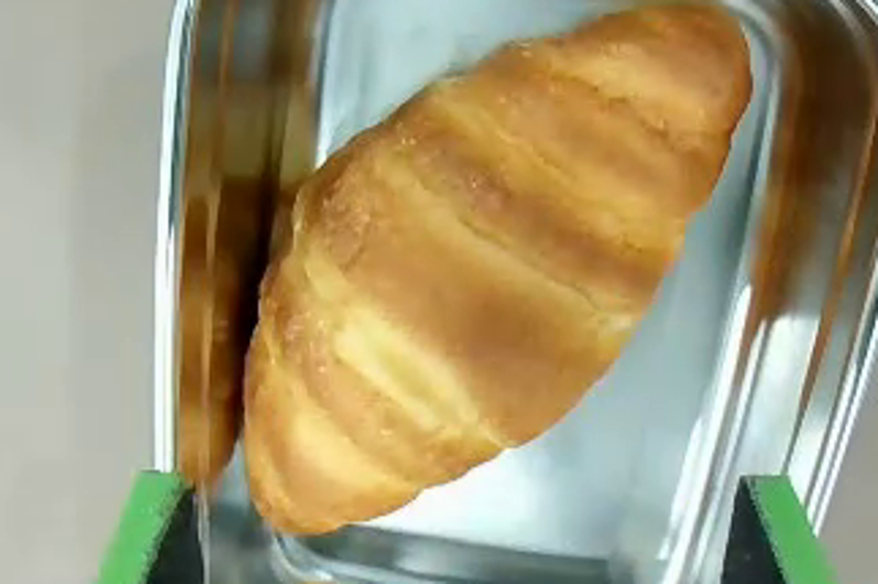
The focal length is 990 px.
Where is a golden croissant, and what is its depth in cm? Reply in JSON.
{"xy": [482, 259], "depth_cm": 17.6}
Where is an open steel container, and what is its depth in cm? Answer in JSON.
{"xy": [876, 82], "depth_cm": 16.0}
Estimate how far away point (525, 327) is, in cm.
17.7
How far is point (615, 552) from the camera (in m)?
0.239
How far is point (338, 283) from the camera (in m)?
0.180
